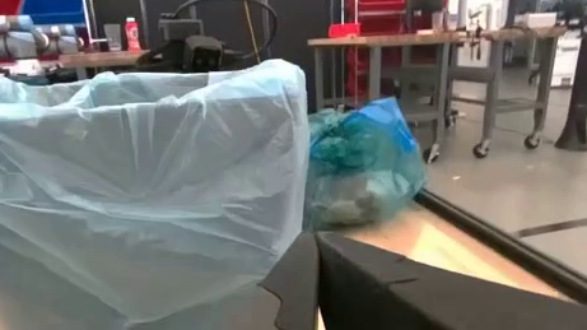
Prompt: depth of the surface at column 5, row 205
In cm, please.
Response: 17.0 centimeters

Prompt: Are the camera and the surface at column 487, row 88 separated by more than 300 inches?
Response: no

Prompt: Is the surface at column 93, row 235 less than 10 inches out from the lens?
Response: yes

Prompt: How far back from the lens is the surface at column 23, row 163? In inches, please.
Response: 6.8 inches

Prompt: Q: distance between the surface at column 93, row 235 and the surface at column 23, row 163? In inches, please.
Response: 1.7 inches

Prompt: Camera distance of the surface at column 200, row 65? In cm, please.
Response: 58.8 centimeters

